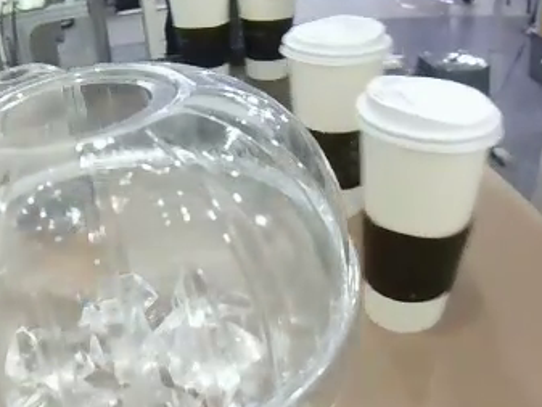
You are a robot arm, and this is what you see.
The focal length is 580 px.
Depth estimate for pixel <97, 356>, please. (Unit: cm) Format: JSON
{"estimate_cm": 9.1}
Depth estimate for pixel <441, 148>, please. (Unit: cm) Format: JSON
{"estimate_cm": 31.3}
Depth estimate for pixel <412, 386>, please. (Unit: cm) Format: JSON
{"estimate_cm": 36.4}
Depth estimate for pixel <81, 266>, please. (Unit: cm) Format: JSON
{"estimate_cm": 9.7}
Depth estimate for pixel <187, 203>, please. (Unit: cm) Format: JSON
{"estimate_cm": 10.3}
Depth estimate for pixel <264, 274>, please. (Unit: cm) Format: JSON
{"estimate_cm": 10.2}
